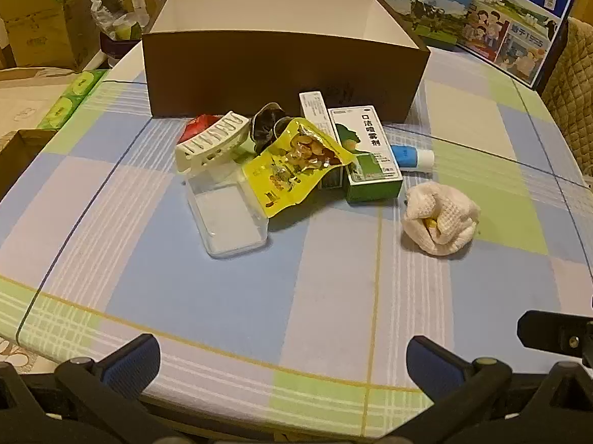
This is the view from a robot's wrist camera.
**What is the true length of the yellow snack pouch, not its size in pixels in cm? Round it. Just the number.**
10

